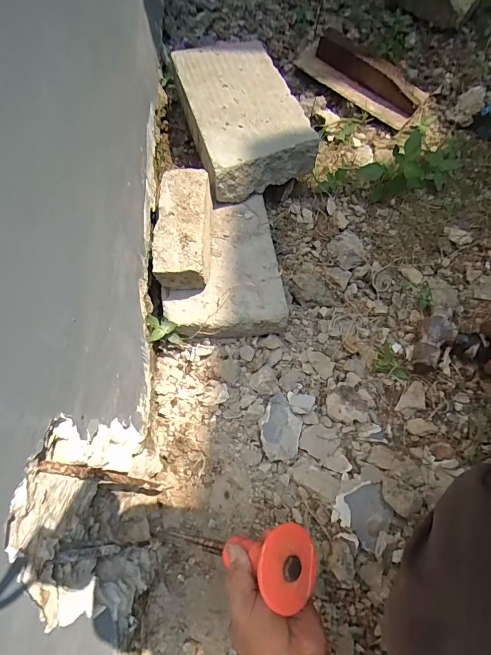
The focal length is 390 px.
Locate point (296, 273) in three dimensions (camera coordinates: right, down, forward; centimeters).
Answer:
(9.5, -10.0, 72.0)

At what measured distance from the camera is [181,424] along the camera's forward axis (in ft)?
2.07

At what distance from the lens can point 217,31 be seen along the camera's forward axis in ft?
3.17

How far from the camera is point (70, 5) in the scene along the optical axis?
416mm

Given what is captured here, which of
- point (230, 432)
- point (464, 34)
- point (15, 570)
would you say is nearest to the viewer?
point (15, 570)

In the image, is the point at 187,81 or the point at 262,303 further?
the point at 187,81

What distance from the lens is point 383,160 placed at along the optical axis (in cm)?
83.0

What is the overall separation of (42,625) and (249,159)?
2.090ft

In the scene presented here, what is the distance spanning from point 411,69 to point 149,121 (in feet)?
2.12

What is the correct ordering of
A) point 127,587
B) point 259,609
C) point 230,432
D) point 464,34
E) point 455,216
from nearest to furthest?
point 259,609, point 127,587, point 230,432, point 455,216, point 464,34

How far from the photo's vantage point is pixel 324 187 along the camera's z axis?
2.564 feet

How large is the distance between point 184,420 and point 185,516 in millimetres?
158

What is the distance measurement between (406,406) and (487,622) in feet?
1.52

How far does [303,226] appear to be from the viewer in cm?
76.3

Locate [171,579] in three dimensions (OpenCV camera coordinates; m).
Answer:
(-0.109, 0.368, 0.569)

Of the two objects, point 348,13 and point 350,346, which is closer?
point 350,346

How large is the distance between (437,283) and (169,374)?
494 mm

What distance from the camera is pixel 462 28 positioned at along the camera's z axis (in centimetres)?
89.2

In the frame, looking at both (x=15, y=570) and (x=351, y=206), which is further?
(x=351, y=206)

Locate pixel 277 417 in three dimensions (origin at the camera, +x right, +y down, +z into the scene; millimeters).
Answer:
(50, 141, 610)

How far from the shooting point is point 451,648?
17.9 cm

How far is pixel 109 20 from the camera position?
1.819 ft

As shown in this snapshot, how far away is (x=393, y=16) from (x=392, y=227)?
538 millimetres
